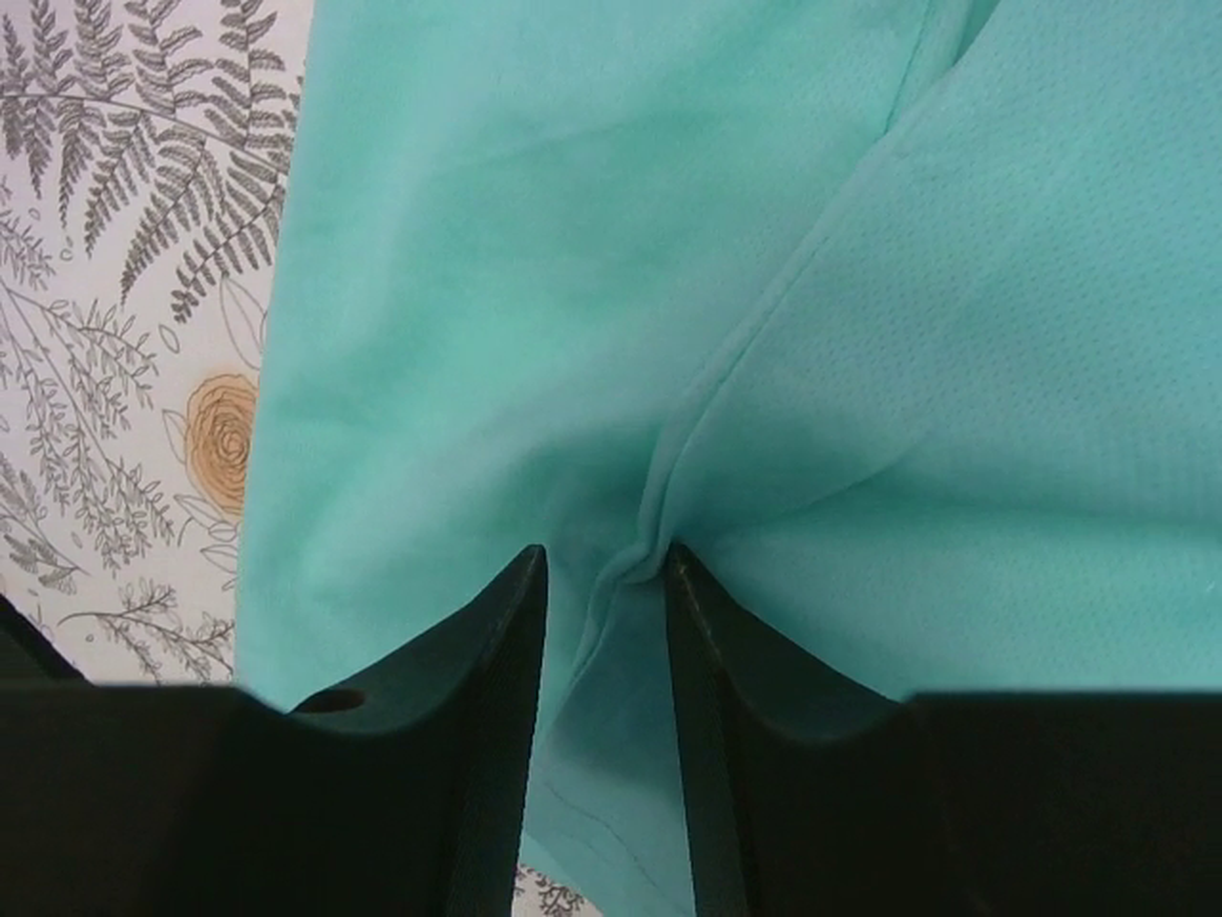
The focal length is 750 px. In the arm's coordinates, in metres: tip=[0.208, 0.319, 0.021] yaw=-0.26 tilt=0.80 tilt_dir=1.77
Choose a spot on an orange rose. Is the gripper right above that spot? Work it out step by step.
Orange rose: at (222, 402)
Where the gripper would land: (608, 561)
Gap right in the picture ≈ -0.115 m
Gap up in the picture ≈ 0.027 m
Picture right, in the arm's axes = (cos(yaw), sin(yaw)) = (cos(-0.26), sin(-0.26)) = (0.966, -0.257)
Picture up, in the arm's axes = (-sin(yaw), cos(yaw)) = (0.257, 0.966)
Move = gap right × picture right + gap up × picture up = -0.115 × (0.966, -0.257) + 0.027 × (0.257, 0.966) = (-0.104, 0.056) m
Goal = tip + move = (0.208, 0.319) + (-0.104, 0.056) = (0.104, 0.375) m
Distance to move = √((-0.104)² + 0.056²) = 0.118 m
Lined up (within 0.02 m)? 0.118 ≥ 0.02, so no
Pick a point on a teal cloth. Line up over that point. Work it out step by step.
Teal cloth: at (829, 295)
Where the gripper would land: (608, 561)
Gap right in the picture ≈ 0.041 m
Gap up in the picture ≈ 0.051 m
Picture right, in the arm's axes = (cos(yaw), sin(yaw)) = (cos(-0.26), sin(-0.26)) = (0.966, -0.257)
Picture up, in the arm's axes = (-sin(yaw), cos(yaw)) = (0.257, 0.966)
Move = gap right × picture right + gap up × picture up = 0.041 × (0.966, -0.257) + 0.051 × (0.257, 0.966) = (0.053, 0.039) m
Goal = tip + move = (0.208, 0.319) + (0.053, 0.039) = (0.261, 0.358) m
Distance to move = √(0.053² + 0.039²) = 0.066 m
Lined up already (within 0.02 m)? 0.066 ≥ 0.02, so no
